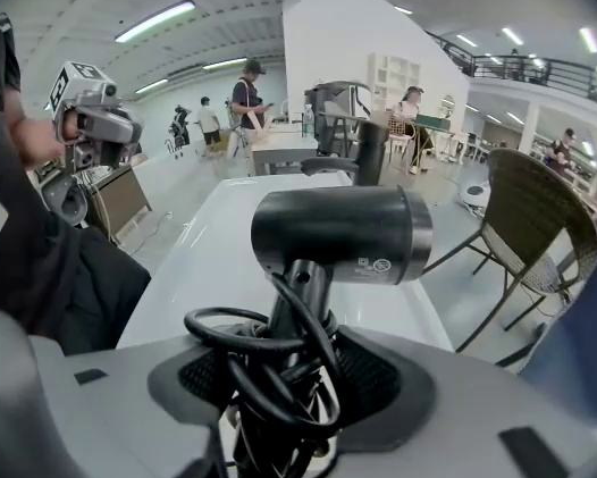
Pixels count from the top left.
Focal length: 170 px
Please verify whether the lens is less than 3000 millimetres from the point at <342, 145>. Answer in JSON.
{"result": true}

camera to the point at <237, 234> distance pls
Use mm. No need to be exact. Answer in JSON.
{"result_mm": 313}

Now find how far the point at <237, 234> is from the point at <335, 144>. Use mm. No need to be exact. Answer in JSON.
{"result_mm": 1737}

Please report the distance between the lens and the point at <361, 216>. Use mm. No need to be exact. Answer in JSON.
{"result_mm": 108}

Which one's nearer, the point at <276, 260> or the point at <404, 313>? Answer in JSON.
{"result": "point at <276, 260>"}

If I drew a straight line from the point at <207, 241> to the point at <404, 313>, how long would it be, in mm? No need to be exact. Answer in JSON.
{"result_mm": 331}

